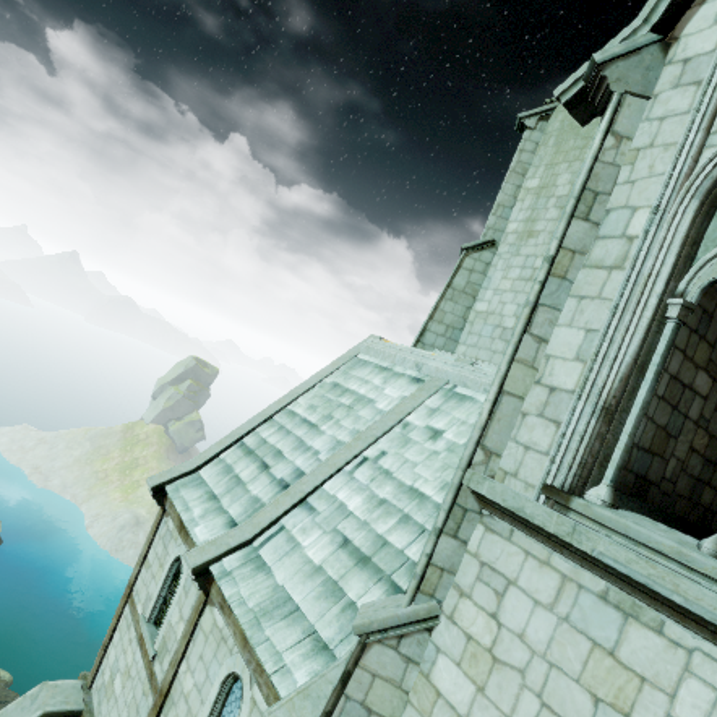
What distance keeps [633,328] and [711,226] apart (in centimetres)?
125

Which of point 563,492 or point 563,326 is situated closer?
point 563,492

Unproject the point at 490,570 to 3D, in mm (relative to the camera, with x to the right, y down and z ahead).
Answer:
(1412, 2266, 5485)

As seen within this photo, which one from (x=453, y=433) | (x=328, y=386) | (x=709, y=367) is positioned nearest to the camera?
(x=709, y=367)

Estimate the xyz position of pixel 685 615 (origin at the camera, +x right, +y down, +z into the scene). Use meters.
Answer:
(2.53, 1.99, 3.97)

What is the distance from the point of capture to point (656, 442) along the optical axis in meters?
7.23

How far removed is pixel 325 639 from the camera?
7.71 meters

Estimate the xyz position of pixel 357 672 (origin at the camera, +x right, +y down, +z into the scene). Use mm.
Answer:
(-6, 3590, 5828)

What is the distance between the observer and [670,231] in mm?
5253

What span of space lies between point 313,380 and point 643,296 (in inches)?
426

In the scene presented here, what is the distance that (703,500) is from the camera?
8341 millimetres

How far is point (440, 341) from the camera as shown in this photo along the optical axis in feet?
50.9

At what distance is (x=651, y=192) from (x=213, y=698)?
1006 cm

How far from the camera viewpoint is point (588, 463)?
16.6ft

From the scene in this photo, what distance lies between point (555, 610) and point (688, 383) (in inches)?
172

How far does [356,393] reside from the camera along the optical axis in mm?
13597

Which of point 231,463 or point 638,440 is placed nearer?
point 638,440

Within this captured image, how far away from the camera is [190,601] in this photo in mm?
10722

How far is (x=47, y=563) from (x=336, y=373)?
7051 centimetres

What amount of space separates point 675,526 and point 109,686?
13.0m

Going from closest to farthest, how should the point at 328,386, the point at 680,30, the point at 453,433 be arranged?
the point at 680,30 < the point at 453,433 < the point at 328,386

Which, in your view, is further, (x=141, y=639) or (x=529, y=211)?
(x=529, y=211)

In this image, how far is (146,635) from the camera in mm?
11574
